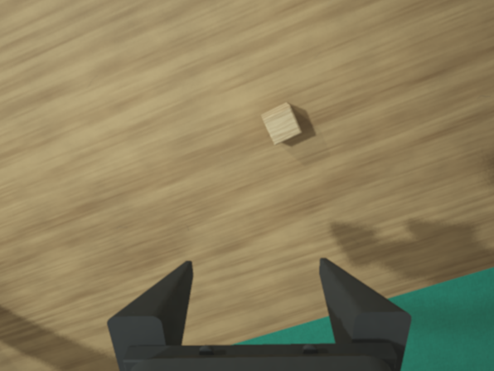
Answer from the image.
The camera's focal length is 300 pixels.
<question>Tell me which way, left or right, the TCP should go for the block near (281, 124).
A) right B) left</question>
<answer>A</answer>
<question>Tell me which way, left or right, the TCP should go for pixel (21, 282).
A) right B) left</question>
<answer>B</answer>
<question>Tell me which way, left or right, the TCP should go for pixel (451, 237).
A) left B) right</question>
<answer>B</answer>
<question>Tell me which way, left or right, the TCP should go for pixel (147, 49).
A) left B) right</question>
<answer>A</answer>
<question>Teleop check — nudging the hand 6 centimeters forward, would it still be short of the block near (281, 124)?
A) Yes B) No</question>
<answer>A</answer>
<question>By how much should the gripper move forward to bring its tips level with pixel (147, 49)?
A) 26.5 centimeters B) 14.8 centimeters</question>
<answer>B</answer>
